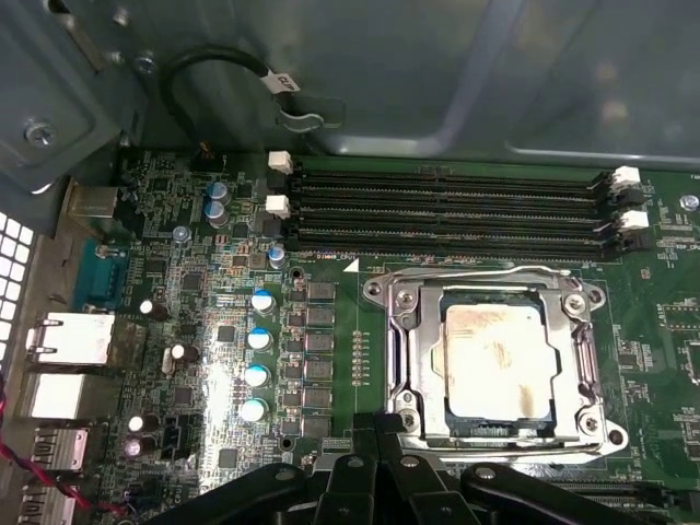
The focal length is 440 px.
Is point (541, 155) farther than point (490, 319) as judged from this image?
Yes

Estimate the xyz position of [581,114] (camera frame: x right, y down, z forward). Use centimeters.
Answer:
(9.3, -6.1, 17.0)

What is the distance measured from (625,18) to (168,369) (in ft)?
0.630

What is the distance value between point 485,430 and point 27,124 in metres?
0.177

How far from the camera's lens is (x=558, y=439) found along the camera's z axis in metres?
0.161

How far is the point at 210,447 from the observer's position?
0.527 feet

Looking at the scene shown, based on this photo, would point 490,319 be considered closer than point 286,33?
No

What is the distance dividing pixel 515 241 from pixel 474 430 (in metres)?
0.081

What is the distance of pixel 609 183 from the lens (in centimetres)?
18.5

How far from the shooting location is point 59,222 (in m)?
0.154

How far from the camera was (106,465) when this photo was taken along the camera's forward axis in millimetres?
157

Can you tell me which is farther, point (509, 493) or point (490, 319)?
point (490, 319)

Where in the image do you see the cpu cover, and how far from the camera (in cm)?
(498,287), 17.7 cm

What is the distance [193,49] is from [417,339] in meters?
0.129

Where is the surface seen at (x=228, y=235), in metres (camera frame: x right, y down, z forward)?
(-0.051, -0.014, 0.185)

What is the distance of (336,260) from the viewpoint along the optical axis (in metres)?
0.184

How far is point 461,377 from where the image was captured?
0.539ft

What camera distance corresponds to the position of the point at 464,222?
0.618 ft
